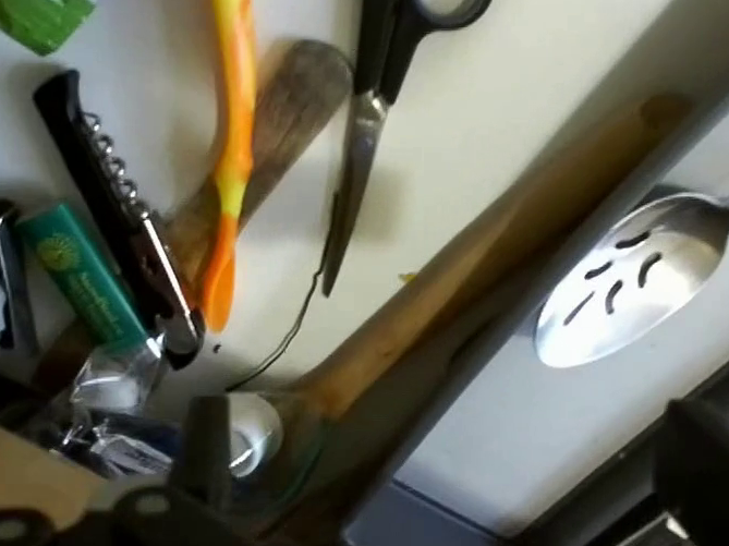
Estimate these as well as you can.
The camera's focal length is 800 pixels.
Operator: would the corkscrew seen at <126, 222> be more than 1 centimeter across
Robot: yes
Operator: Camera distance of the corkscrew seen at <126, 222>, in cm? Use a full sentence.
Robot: Relative to the camera, the corkscrew seen at <126, 222> sits at a depth of 31.4 centimeters.
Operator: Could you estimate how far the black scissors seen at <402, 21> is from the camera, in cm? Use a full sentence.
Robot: The black scissors seen at <402, 21> lies at roughly 26.5 centimeters from the camera.
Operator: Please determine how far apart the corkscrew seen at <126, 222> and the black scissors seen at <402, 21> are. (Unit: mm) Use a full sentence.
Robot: Measured point to point, the corkscrew seen at <126, 222> and the black scissors seen at <402, 21> are 127 millimeters apart.
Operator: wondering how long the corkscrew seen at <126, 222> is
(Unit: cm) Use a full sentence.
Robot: The estimate for the length of the corkscrew seen at <126, 222> is 12.5 centimeters.
